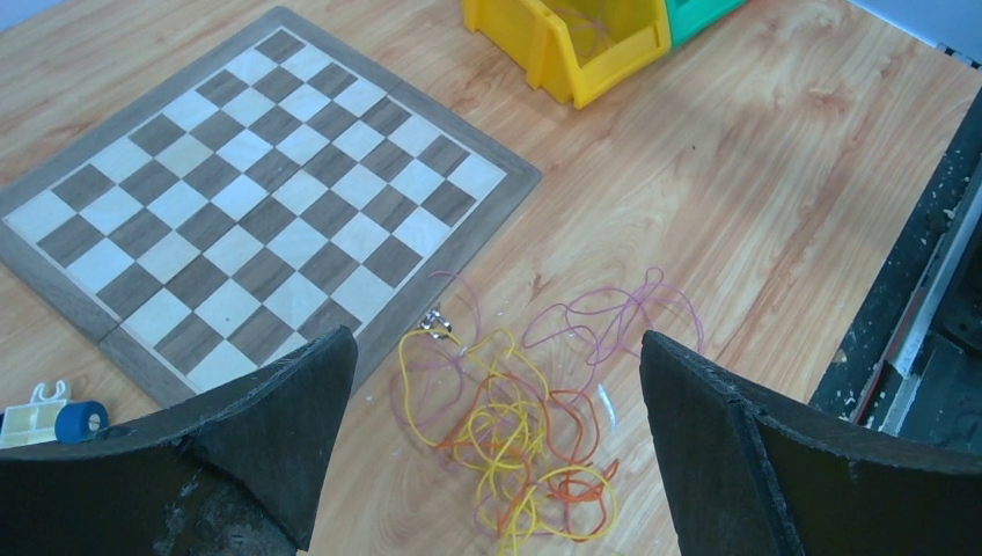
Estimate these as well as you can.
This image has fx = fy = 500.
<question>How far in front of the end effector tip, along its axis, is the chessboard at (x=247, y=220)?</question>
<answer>17.3 cm.</answer>
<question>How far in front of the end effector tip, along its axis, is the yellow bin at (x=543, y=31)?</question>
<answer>32.3 cm.</answer>
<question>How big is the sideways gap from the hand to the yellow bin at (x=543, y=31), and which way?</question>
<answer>3.5 cm right.</answer>
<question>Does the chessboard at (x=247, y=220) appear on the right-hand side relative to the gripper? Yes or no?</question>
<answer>No.</answer>
